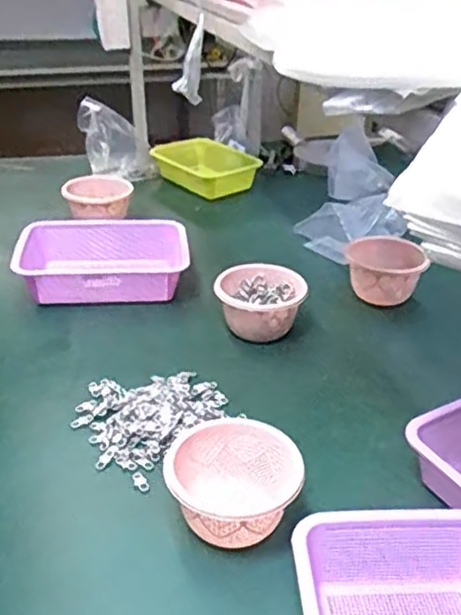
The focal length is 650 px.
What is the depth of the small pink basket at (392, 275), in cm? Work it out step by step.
Opposite edges: (347, 263), (430, 263)
Physical span ≈ 15.4 cm
Apparent span = 430 − 347 = 83 px
Distance = focal length × physical span ÷ apparent span = 650 × 15.4 ÷ 83 = 120.6 cm
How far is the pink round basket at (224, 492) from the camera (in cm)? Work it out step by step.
Opposite edges: (164, 481), (304, 481)
Physical span ≈ 15.8 cm
Apparent span = 304 − 164 = 140 px
Distance = focal length × physical span ÷ apparent span = 650 × 15.8 ÷ 140 = 73.4 cm
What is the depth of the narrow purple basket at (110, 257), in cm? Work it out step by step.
Opposite edges: (10, 261), (190, 261)
Physical span ≈ 32.5 cm
Apparent span = 190 − 10 = 180 px
Distance = focal length × physical span ÷ apparent span = 650 × 32.5 ÷ 180 = 117.4 cm
